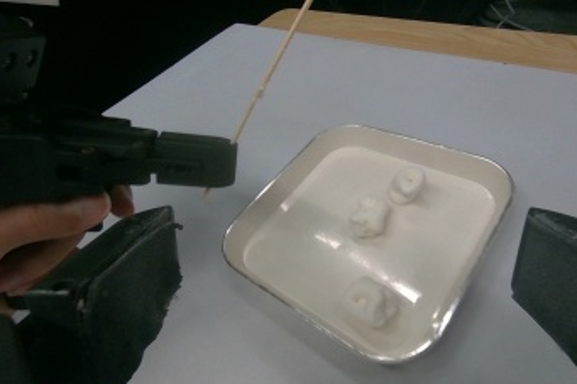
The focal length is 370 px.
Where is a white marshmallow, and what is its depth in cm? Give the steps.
Pixel: (408, 181)
Endpoints: (392, 199), (422, 169)
Apparent size = sqrt((422 - 392)**2 + (199 - 169)**2) = 42 px
Physical size ~ 2.8 cm
Depth = focal length * physical size / apparent size = 370 * 2.8 / 42 = 24.7 cm
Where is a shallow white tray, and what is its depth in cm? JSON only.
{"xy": [293, 249], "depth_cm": 25.0}
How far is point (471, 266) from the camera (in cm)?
19.5
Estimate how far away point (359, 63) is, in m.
0.394
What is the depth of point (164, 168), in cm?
18.0
